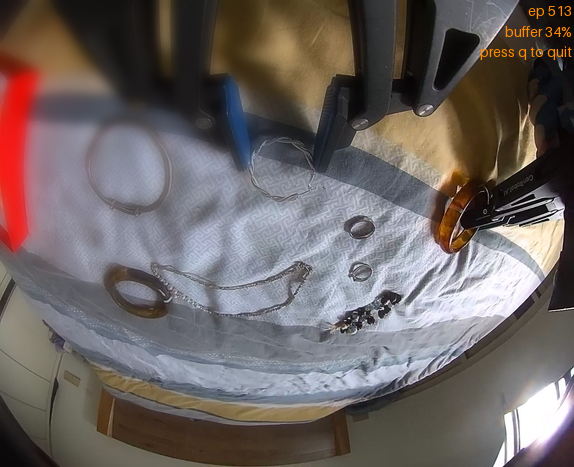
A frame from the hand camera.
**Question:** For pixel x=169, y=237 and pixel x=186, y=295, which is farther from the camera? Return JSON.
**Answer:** {"result": "pixel x=186, y=295"}

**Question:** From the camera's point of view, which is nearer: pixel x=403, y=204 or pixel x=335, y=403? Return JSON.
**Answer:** {"result": "pixel x=403, y=204"}

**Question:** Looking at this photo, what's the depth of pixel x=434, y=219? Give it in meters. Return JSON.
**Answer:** {"result_m": 0.153}

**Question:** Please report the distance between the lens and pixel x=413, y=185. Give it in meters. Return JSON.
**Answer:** {"result_m": 0.135}

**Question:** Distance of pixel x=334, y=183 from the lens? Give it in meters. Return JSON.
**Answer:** {"result_m": 0.136}

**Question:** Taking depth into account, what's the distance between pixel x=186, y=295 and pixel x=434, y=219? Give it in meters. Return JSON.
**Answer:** {"result_m": 0.240}

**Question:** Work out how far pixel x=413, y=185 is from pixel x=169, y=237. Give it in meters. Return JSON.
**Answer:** {"result_m": 0.183}

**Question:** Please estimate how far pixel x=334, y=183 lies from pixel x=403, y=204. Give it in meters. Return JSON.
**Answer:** {"result_m": 0.058}

